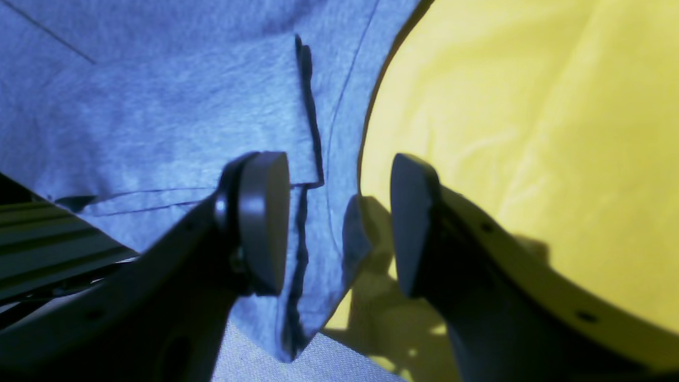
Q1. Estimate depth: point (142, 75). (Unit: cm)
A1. 22 cm.

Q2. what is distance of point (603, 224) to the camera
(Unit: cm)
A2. 18 cm.

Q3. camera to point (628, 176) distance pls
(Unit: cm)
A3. 18 cm.

